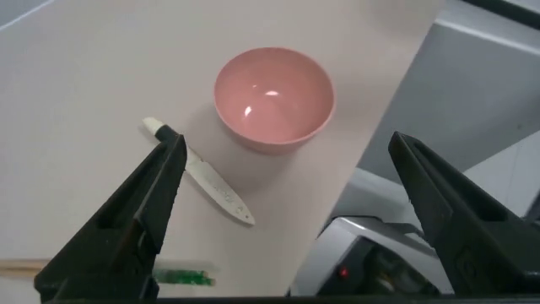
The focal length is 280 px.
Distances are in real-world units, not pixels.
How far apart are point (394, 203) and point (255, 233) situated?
986 millimetres

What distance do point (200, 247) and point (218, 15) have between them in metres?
0.412

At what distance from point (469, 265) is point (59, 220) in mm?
386

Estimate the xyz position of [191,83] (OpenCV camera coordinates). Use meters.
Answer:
(-0.119, -0.110, 0.427)

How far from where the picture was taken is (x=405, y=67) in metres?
0.474

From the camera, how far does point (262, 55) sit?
1.205ft

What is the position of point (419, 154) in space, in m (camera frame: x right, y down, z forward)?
(0.060, 0.000, 0.110)

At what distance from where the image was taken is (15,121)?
376 mm

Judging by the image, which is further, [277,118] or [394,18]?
[394,18]

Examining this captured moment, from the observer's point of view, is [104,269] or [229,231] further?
[229,231]

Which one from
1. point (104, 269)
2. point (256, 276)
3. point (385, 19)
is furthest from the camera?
point (385, 19)

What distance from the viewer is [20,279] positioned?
0.288 metres

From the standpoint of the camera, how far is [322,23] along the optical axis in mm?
519

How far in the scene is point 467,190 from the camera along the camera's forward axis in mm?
90

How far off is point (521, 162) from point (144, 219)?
162.8 centimetres

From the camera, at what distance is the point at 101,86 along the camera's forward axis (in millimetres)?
412

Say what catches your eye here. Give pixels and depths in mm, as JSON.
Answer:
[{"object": "bowl", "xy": [273, 96], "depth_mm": 400}]

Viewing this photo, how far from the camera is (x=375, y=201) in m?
1.144
